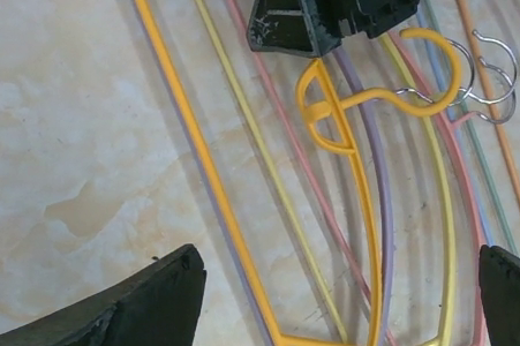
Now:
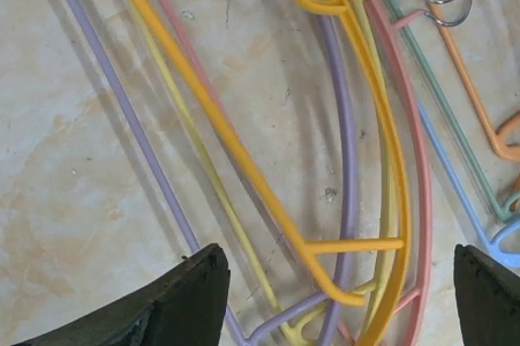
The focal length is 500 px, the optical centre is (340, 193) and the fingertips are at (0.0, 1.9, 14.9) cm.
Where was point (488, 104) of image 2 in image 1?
out of view
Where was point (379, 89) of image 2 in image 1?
[440, 173]
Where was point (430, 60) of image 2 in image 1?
[488, 159]
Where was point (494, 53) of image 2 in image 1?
out of view
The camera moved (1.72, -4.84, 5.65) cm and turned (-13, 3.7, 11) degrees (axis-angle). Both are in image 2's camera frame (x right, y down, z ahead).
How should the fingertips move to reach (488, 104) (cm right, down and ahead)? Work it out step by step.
Same point in image 1: out of view, so can't triangulate
Estimated depth: about 35.5 cm
Right of the camera = (x - centre x) * depth / focal length = (488 - 340) * 35.5 / 500 = 10.5 cm
Down from the camera = (y - centre y) * depth / focal length = (104 - 193) * 35.5 / 500 = -6.3 cm
Offset = (right, down, depth) - fingertips = (10.5, -6.3, 35.5) - (0.0, 1.9, 14.9) = (10.5, -8.2, 20.6) cm
Would closing now pinch that exact spot? no
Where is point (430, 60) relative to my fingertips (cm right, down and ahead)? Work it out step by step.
Same point in image 1: (488, 159)
Lens distortion: small
Corrected for the turn = (488, 159) rotated by (13, -3.7, -11) degrees = (439, 17)
Shift in y = 17 - 60 = -43 px
Pixels from centre = 17 - 193 = -176 px
Depth = (focal length * move down - pixels from centre * move ahead) / shift = (500 * (-4.84) - (-176) * 5.65) / (-43) = (-2420 - (-994.4)) / (-43) = -1425.6 / (-43) = 33.2 cm
Right of the camera = (x - centre x) * depth / focal length = (430 - 340) * 33.2 / 500 = 6.0 cm
Down from the camera = (y - centre y) * depth / focal length = (60 - 193) * 33.2 / 500 = -8.8 cm
Offset = (right, down, depth) - fingertips = (6.0, -8.8, 33.2) - (0.0, 1.9, 14.9) = (6.0, -10.7, 18.3) cm
Would closing now pinch that exact spot? no
